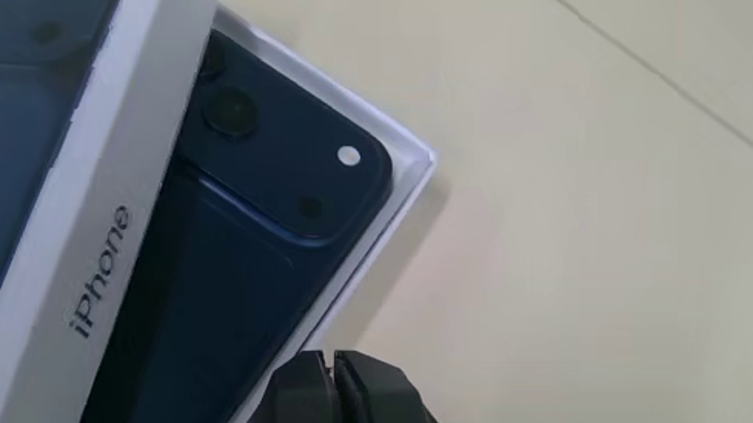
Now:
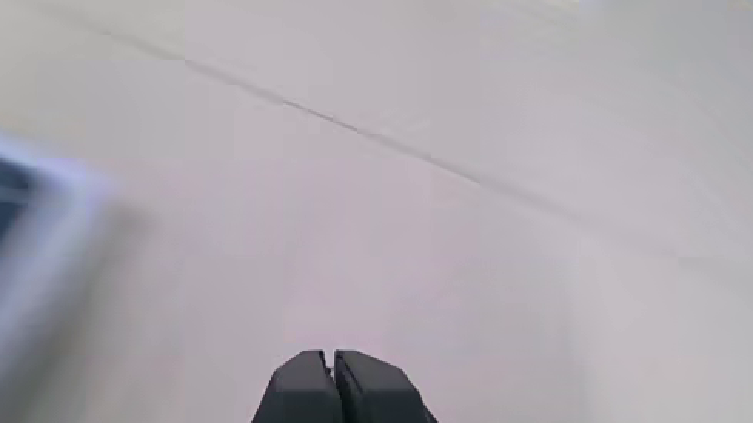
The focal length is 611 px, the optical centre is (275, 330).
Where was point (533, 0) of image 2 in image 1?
out of view
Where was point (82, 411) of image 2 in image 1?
hidden
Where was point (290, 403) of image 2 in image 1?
on the gripper
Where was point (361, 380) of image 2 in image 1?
on the gripper
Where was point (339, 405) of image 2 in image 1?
on the gripper
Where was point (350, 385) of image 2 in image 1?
on the gripper
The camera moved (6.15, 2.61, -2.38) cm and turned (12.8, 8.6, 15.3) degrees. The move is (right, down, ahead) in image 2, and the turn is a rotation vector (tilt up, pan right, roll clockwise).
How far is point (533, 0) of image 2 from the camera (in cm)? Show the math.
In image 1: out of view, so can't triangulate
Depth by eye ≈ 37.2 cm
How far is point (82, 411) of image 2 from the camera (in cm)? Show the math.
In image 1: hidden, so can't triangulate
Depth by eye ≈ 16.0 cm
